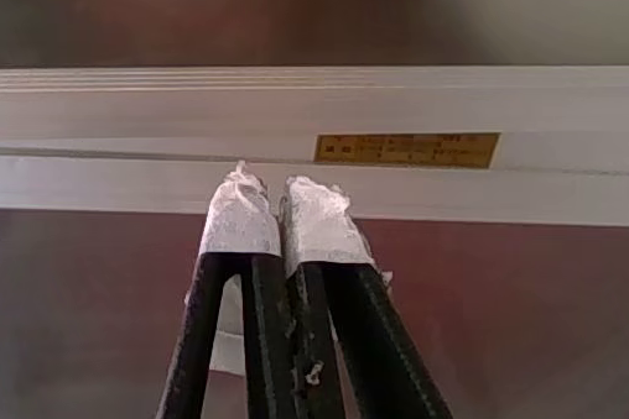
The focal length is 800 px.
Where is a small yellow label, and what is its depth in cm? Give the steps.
Position in the image: (461, 148)
Opposite edges: (316, 150), (494, 150)
Size in pixels = 494 − 316 = 178 px
Physical size ≈ 8.6 cm
Depth = focal length × physical size ÷ size in pixels = 800 × 8.6 ÷ 178 = 38.7 cm
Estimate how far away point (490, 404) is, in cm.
51.3
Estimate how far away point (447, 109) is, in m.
0.37
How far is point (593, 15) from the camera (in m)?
0.35
